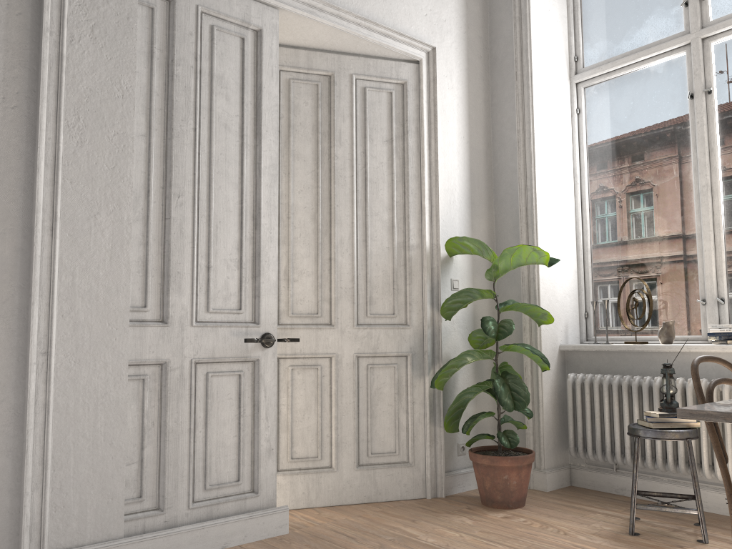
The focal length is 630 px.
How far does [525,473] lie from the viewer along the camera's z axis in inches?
145

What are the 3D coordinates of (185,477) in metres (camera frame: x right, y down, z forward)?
(-0.85, 0.92, 2.97)

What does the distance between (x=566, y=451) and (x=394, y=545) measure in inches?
68.5

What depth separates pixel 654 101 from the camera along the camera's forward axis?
4.21 meters

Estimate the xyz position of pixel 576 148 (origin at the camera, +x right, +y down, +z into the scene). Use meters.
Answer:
(1.53, -0.95, 4.59)

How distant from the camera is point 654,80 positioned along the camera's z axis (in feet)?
13.8

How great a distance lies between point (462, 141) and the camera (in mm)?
4402

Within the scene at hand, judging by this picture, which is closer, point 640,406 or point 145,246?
point 145,246

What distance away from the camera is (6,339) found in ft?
8.29

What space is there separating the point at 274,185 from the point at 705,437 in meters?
2.71

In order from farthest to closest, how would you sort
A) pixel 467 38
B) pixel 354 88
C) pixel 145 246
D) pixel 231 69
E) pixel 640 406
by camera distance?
pixel 467 38, pixel 354 88, pixel 640 406, pixel 231 69, pixel 145 246

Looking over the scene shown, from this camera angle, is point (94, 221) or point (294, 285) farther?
point (294, 285)

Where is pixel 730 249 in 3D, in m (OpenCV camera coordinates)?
(2.19, -0.18, 3.80)

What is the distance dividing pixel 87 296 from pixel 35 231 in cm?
34

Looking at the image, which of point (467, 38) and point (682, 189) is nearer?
point (682, 189)

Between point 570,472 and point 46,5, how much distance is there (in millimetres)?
3994

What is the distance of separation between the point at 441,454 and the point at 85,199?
254 centimetres

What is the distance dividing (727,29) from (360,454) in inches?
134

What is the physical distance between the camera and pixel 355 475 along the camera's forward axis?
3.82 m

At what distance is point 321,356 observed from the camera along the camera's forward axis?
12.6ft

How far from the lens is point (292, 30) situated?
3.78 m

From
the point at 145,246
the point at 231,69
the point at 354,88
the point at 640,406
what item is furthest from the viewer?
the point at 354,88

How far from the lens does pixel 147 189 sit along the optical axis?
2.98 meters
